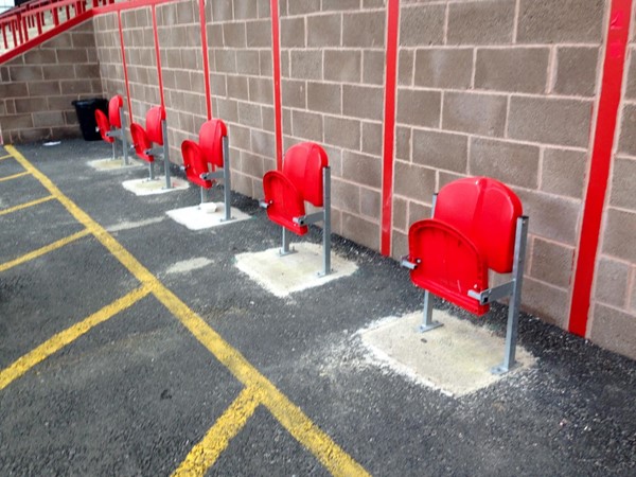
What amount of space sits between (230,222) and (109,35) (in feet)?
22.5

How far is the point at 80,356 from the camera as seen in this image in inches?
141

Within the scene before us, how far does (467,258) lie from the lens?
3.06 metres

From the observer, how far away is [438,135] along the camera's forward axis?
4383 millimetres

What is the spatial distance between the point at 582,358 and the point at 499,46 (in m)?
2.07

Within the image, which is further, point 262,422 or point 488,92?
point 488,92

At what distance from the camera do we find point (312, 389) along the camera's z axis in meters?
3.19

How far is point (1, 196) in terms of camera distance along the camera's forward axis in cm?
744

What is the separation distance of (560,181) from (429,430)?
1.79 meters

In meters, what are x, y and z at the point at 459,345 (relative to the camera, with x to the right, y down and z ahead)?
(0.90, 0.68, 3.61)

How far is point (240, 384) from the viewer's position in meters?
3.25

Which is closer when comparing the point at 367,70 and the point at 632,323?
the point at 632,323

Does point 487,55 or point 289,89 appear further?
point 289,89

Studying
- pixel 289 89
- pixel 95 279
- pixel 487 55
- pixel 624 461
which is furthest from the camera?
pixel 289 89

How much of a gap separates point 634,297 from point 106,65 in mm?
11039

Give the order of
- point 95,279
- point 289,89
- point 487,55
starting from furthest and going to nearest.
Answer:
1. point 289,89
2. point 95,279
3. point 487,55

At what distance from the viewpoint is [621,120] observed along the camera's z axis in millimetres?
3160

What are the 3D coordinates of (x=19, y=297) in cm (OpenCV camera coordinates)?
(-235, 46, 444)

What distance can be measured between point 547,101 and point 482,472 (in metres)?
2.26

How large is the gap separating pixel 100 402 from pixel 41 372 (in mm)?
567

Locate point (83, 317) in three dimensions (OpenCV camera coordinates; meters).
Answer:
(-1.70, 0.57, 4.10)

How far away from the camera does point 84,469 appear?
2613 mm

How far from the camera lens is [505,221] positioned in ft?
10.2
